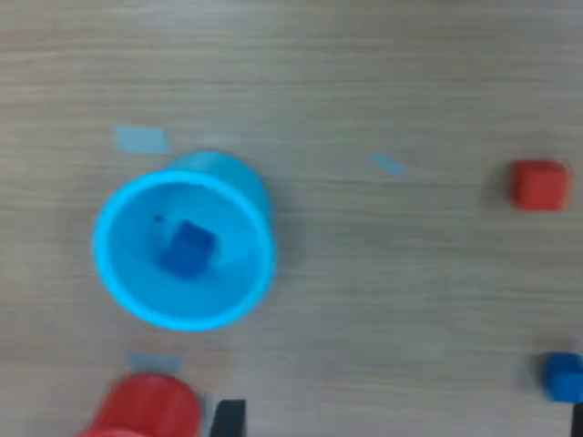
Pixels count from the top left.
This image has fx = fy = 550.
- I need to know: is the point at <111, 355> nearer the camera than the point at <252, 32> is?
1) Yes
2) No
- 2)
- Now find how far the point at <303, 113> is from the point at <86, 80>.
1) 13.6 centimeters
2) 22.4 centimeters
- 1)
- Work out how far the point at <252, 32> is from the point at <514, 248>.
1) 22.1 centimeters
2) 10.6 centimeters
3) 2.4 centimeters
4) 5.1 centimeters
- 1)
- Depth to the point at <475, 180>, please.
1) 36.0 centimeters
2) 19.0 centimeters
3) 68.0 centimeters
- 1)
